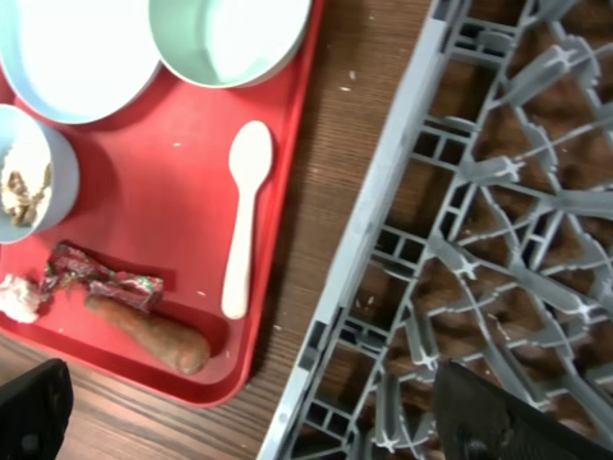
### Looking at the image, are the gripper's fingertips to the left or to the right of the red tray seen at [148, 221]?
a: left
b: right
b

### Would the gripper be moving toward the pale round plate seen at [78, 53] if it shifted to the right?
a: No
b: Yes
a

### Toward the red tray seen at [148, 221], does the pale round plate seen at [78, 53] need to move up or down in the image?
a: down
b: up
a

